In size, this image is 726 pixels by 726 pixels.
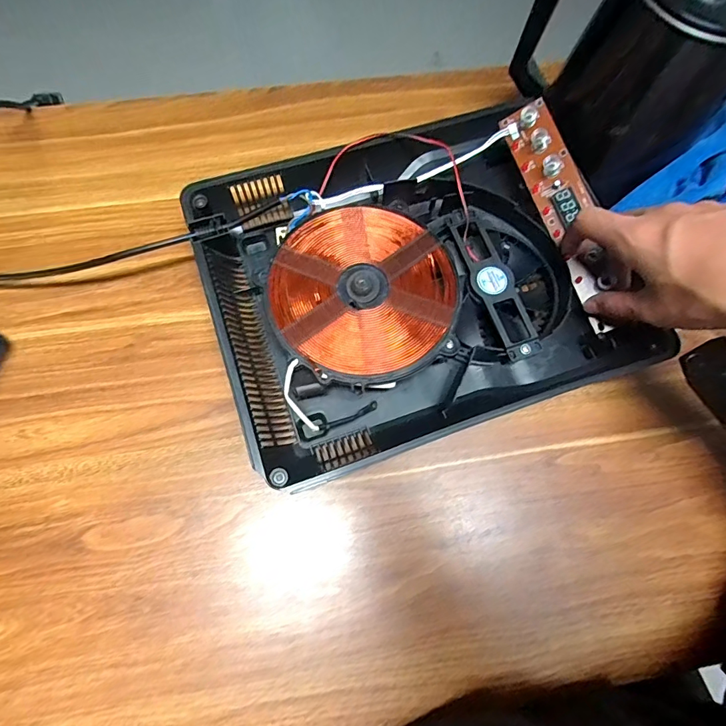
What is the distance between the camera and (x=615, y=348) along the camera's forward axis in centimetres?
37.6

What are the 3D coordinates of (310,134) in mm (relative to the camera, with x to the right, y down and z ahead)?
(-57, -245, 473)

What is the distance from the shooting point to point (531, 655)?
0.33 m

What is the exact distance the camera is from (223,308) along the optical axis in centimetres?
35.7

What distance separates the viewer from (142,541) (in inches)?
13.52

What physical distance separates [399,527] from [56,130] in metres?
0.52

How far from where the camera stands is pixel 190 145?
18.16 inches

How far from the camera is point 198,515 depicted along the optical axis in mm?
349

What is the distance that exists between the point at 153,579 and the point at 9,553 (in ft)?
0.37

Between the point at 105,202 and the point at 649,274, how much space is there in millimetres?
475

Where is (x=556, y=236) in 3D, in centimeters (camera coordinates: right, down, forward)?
(16.8, -11.0, 38.1)

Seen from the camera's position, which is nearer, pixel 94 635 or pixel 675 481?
pixel 94 635

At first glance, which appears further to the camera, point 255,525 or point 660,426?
point 660,426

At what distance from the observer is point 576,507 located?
36.1 centimetres

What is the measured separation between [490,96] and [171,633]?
56.5cm

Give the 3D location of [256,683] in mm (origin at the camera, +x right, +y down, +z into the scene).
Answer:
(-77, 232, 318)

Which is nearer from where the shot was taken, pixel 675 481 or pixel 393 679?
pixel 393 679

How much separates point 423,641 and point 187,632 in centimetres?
17.6

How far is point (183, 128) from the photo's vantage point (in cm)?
46.7

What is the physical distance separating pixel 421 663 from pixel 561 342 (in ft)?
0.90

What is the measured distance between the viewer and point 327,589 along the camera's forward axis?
33.7cm
